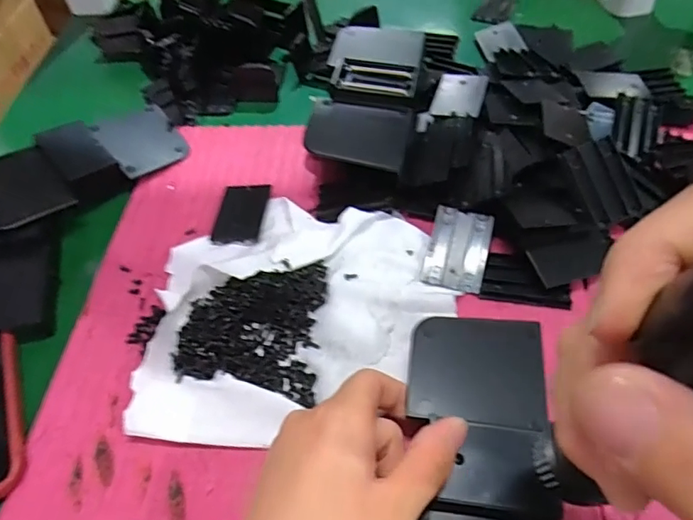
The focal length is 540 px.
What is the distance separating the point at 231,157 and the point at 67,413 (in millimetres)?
223

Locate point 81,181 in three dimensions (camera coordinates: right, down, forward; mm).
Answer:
(-196, -58, 398)

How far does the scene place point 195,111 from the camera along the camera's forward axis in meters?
0.483

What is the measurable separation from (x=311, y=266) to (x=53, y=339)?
0.172 meters

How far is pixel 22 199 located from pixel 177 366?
0.185 metres

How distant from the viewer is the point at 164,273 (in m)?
0.361

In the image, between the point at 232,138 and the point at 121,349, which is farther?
the point at 232,138

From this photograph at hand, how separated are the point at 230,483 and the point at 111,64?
1.582ft

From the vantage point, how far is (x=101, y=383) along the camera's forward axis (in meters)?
0.316

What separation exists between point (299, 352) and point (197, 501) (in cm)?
9.4

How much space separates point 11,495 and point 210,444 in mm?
107

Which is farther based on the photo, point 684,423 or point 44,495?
point 44,495

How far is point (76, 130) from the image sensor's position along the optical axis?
1.359ft

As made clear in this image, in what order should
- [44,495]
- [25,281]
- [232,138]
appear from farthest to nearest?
[232,138] → [25,281] → [44,495]

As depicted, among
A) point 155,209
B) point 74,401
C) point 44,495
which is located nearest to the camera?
point 44,495

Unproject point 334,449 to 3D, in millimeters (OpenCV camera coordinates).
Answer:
(-5, 74, 211)

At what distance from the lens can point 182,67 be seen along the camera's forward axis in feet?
1.544

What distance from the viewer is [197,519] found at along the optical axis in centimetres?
26.8

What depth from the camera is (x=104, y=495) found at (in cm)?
27.9

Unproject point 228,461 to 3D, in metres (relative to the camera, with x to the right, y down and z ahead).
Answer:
(-0.063, 0.107, 0.287)

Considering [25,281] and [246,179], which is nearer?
[25,281]

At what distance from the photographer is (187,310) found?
33.5 centimetres

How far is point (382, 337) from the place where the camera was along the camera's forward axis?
320 mm
